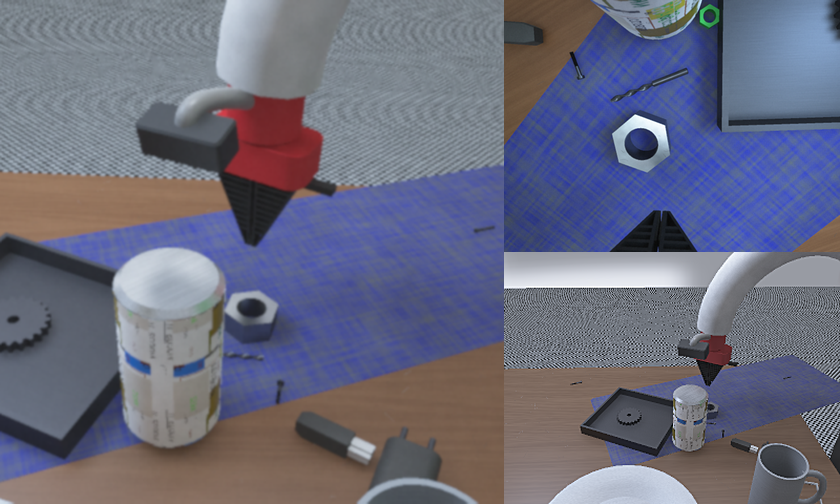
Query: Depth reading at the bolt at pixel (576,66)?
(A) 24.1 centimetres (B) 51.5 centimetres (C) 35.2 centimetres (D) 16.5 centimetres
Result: (D) 16.5 centimetres
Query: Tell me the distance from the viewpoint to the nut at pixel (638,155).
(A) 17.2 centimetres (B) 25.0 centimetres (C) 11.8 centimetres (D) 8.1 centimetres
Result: (A) 17.2 centimetres
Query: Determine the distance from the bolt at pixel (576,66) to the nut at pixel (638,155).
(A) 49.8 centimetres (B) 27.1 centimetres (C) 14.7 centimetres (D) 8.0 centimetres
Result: (D) 8.0 centimetres
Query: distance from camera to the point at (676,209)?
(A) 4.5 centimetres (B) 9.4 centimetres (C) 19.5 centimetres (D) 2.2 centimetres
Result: (C) 19.5 centimetres
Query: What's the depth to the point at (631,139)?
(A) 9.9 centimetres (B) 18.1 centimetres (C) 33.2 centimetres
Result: (B) 18.1 centimetres
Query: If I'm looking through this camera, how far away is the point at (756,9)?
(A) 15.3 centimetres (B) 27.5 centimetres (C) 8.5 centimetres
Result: (A) 15.3 centimetres
